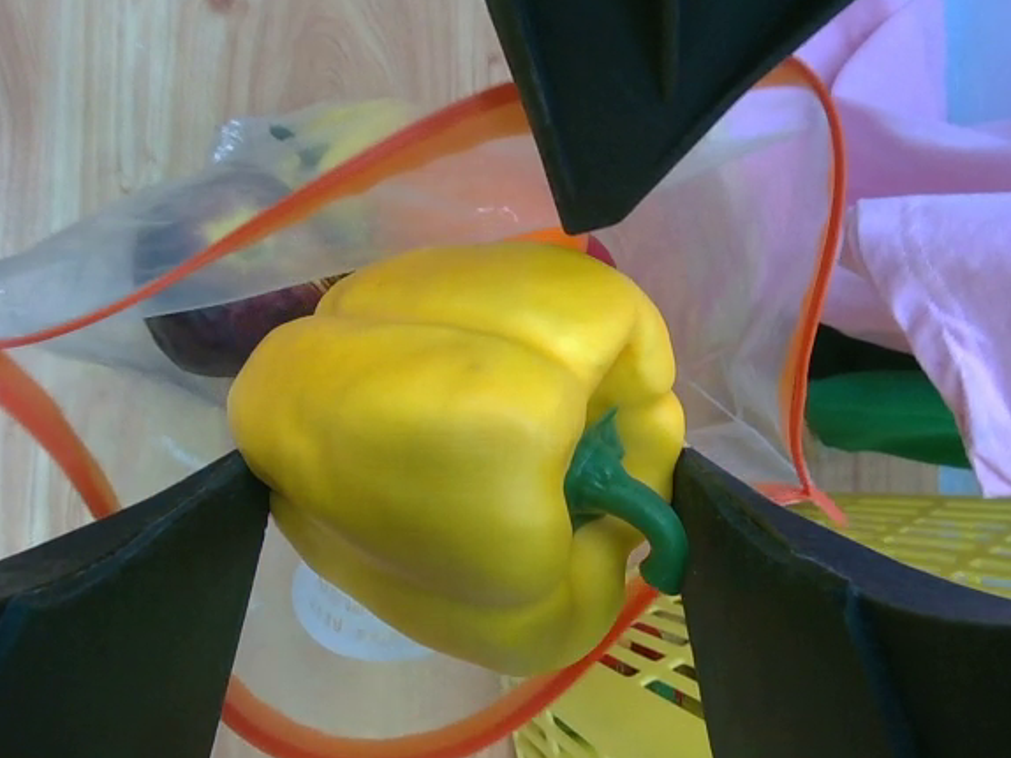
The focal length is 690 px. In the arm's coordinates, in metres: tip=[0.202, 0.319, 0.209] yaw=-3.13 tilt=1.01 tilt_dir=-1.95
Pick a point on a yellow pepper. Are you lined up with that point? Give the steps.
Yellow pepper: at (451, 432)
Going straight down, the gripper lands at: (468, 464)
Offset right in the image ≈ -0.026 m
Offset up in the image ≈ 0.009 m
Image right, in the arm's axes = (cos(yaw), sin(yaw)) = (cos(-3.13), sin(-3.13)) = (-1.000, -0.012)
Image up, in the arm's axes = (-sin(yaw), cos(yaw)) = (0.012, -1.000)
Move = offset right * image right + offset up * image up = -0.026 * (-1.000, -0.012) + 0.009 * (0.012, -1.000) = (0.026, -0.009) m
Goal = tip + move = (0.202, 0.319) + (0.026, -0.009) = (0.228, 0.310) m
Distance to move = sqrt(0.026^2 + (-0.009)^2) = 0.028 m
Lined up (within 0.02 m)? 0.028 >= 0.02, so no
